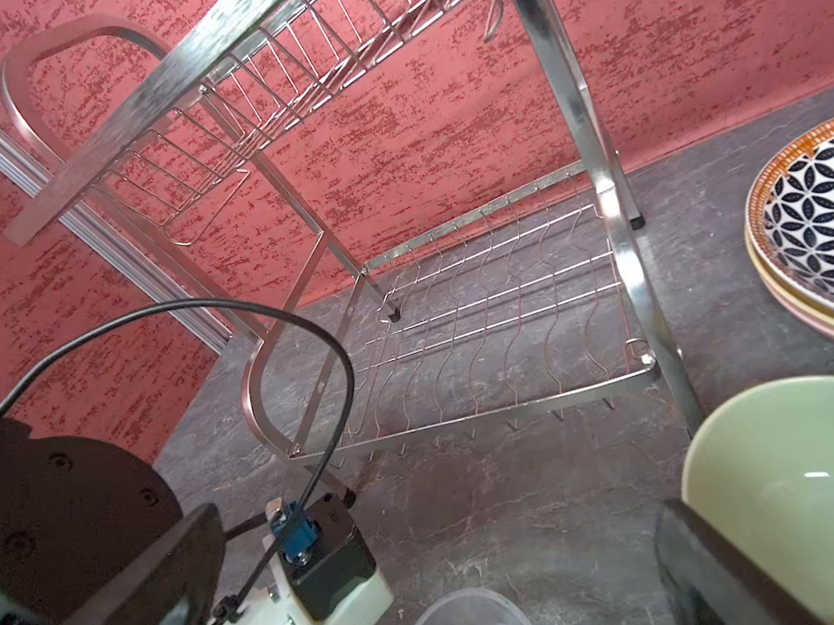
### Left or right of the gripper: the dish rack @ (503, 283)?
Easy: right.

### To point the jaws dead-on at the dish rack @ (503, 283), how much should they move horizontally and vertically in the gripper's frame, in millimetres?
The gripper should go 88 mm to the right and 151 mm down.

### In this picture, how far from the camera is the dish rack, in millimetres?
517 mm from the camera.

